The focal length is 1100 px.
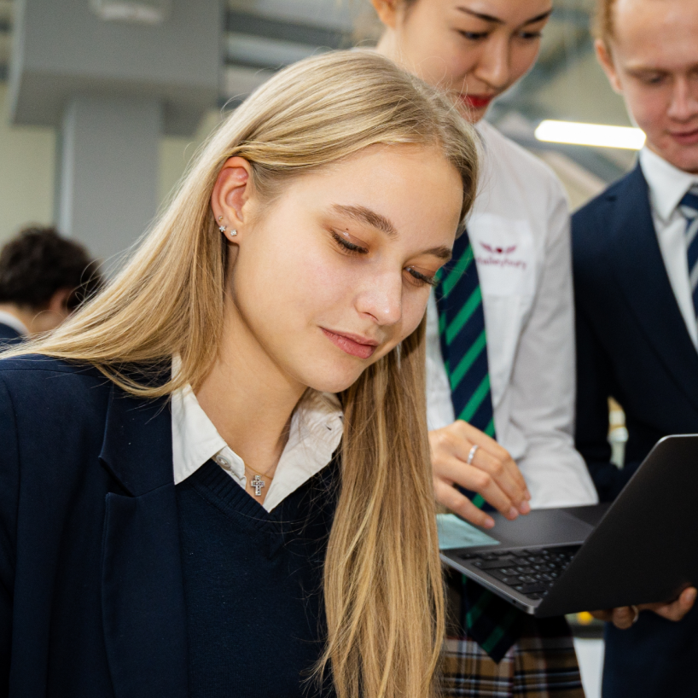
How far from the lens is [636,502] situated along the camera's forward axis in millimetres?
1111

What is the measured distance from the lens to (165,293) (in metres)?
1.12

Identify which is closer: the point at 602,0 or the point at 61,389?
the point at 61,389

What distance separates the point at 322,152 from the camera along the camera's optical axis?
109 cm

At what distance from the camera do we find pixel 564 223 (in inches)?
72.5

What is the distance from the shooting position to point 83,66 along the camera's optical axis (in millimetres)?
5762

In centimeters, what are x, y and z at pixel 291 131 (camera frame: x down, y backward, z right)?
(-22, -112, -6)

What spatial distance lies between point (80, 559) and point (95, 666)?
0.09 metres

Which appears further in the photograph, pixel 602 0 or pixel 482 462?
pixel 602 0

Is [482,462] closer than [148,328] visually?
No

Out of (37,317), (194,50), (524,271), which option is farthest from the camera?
(194,50)

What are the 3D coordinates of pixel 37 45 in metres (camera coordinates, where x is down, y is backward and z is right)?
(-1.55, -5.68, -1.59)

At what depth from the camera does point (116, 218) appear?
20.2 feet

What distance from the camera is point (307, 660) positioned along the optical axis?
108 cm

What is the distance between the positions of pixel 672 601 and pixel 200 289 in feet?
2.29

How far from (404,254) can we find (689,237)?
89 cm

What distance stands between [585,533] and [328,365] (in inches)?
16.6

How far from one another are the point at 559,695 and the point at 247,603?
1.69ft

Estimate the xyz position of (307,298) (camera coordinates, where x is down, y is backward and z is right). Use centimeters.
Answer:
(-5, -108, -4)

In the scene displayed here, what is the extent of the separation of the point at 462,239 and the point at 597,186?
1257 millimetres

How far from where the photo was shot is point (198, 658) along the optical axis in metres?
1.01

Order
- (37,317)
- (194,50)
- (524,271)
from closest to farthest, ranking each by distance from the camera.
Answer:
(524,271)
(37,317)
(194,50)

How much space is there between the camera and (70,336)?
1102mm
